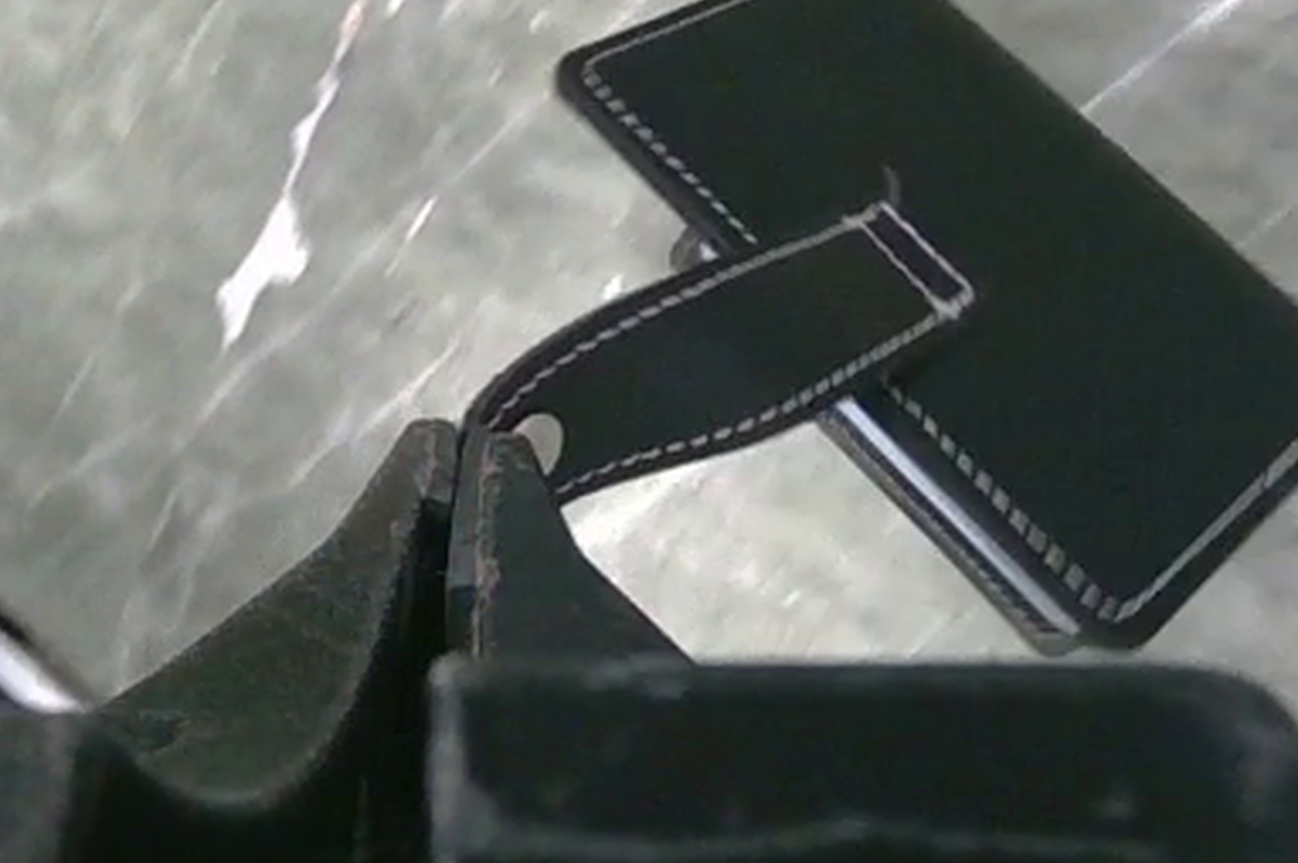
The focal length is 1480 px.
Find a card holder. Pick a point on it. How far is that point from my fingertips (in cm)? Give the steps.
Where the fingertips would meet: at (472, 457), depth ≈ 14.9 cm
Card holder: at (1136, 395), depth ≈ 18.6 cm
Ahead = object depth - fingertip depth = 18.6 - 14.9 = 3.7 cm
Right of the fingertips ≈ 8.3 cm
Down from the fingertips ≈ -0.3 cm
Distance = √(ahead² + right² + down²) = √(3.7² + 8.3² + (-0.3)²) = 9.1 cm
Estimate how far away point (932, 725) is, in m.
0.034
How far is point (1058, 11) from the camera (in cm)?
26.0
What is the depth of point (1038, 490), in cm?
17.2
